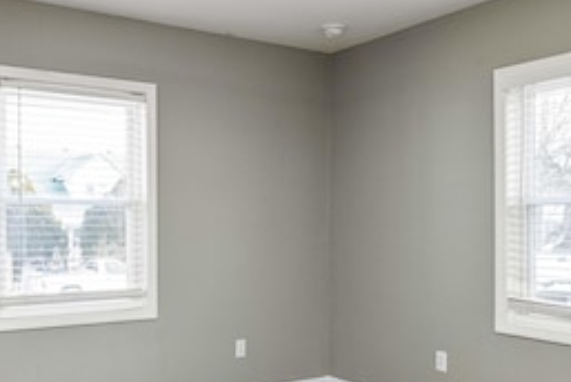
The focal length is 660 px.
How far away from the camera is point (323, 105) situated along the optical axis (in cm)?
528

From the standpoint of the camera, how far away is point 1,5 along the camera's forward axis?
12.3ft

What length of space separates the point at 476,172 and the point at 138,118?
7.12ft

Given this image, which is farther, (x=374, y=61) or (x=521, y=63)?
(x=374, y=61)

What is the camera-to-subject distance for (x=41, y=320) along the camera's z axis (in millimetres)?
3775

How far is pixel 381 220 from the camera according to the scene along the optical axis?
4.81 m

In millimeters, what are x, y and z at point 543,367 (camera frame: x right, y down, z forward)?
(1421, 1001, 3792)

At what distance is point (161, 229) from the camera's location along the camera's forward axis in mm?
4326

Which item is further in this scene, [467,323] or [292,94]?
[292,94]

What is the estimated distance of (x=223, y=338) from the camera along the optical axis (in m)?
4.60

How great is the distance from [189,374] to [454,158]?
226cm

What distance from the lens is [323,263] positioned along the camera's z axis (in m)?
5.20

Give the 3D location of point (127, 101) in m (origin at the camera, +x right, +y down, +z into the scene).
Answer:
(-1.04, -0.58, 4.23)

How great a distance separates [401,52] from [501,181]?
1.23 m

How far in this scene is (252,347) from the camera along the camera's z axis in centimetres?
475

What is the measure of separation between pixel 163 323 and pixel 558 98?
2738 millimetres

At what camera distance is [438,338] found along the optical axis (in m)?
4.36

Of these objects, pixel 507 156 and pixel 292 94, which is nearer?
pixel 507 156

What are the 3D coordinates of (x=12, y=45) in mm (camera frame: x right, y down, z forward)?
(-1620, -852, 3778)

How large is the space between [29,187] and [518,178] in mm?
2891

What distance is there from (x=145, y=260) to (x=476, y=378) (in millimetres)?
2211
